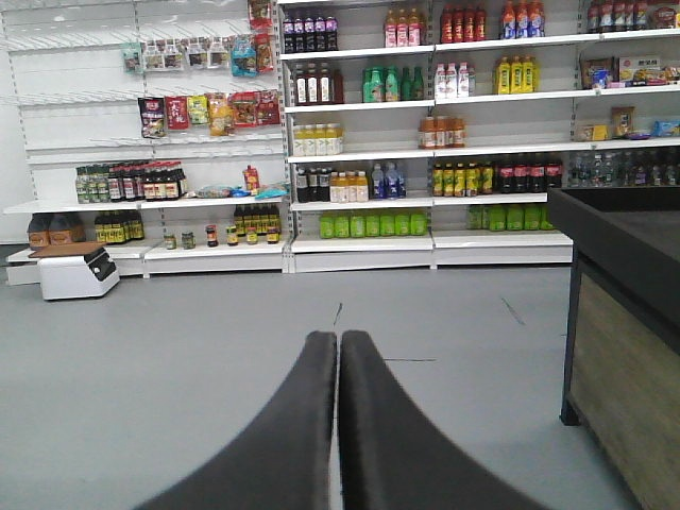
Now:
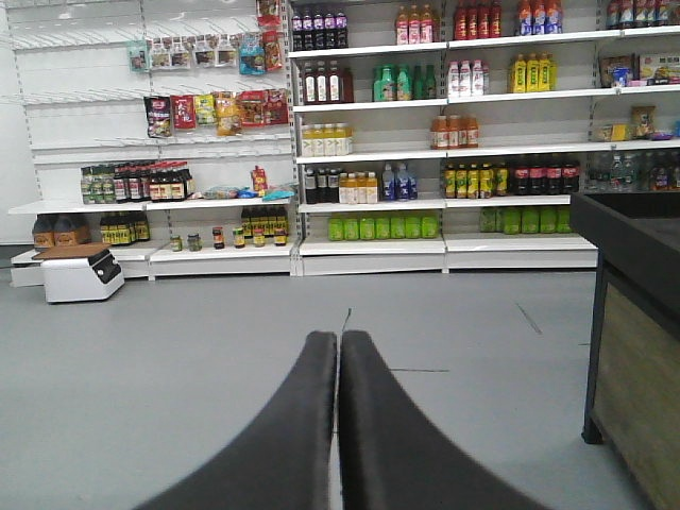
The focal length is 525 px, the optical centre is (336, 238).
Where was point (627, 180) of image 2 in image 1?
[607, 178]
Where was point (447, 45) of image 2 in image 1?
[434, 48]
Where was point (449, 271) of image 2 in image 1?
[438, 267]
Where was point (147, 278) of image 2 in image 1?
[141, 276]
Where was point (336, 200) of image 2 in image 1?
[327, 198]
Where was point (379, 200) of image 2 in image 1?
[369, 198]
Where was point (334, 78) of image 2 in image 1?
[324, 79]
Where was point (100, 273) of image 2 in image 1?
[96, 271]
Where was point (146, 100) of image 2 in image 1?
[140, 101]
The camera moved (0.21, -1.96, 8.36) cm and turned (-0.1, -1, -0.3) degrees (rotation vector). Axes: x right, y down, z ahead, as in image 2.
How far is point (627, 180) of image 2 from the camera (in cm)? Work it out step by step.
In image 1: (607, 178)
Lens distortion: small
With the camera's turn undone = (607, 178) rotated by (0.1, 1, 0.3) degrees = (619, 178)
Parallax in x = 619 − 627 = -8 px, too small to triangulate
Estimated depth ≈ 299.5 cm
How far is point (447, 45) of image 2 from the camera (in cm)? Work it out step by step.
In image 1: (434, 48)
Lens distortion: small
With the camera's turn undone = (434, 48) rotated by (0.1, 1, 0.3) degrees = (445, 47)
Parallax in x = 445 − 447 = -2 px, too small to triangulate
Estimated depth ≈ 287.4 cm
